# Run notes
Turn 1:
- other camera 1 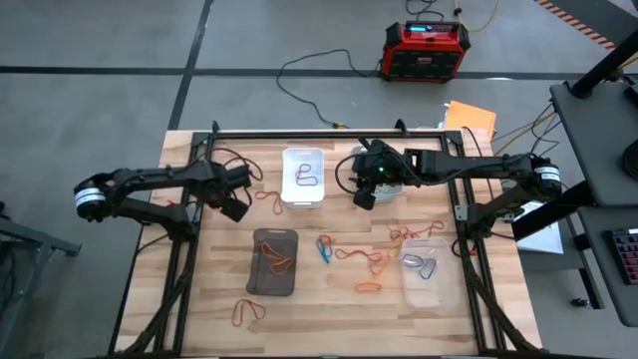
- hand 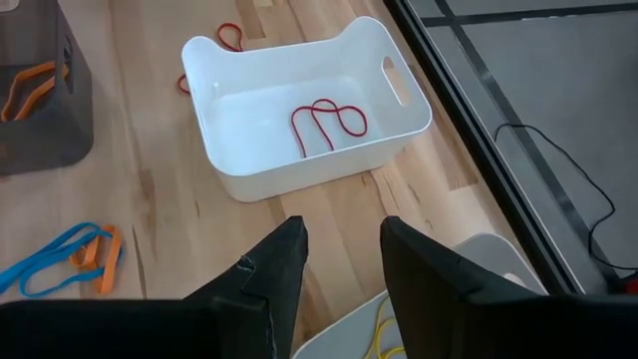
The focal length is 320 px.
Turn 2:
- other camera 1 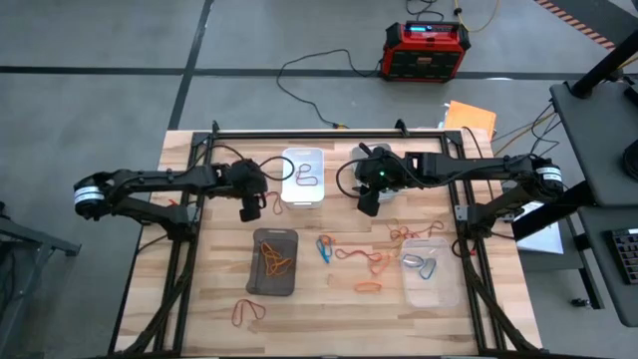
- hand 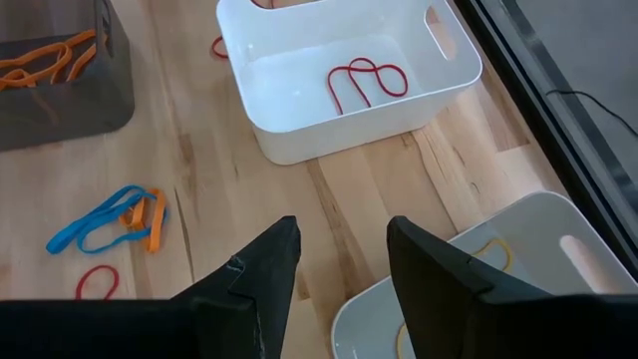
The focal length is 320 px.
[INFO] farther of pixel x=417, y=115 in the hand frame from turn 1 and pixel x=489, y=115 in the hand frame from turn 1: Pixel x=489, y=115 in the hand frame from turn 1.
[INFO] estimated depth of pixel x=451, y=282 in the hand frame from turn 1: 6.5 centimetres.
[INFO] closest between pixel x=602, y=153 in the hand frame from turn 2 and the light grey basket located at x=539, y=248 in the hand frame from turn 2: The light grey basket located at x=539, y=248 in the hand frame from turn 2.
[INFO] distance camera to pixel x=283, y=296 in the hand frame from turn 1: 6.7 centimetres.
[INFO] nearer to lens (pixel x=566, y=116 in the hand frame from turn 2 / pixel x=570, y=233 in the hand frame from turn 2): Pixel x=570, y=233 in the hand frame from turn 2.
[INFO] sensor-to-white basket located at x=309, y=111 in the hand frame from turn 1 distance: 35.9 centimetres.
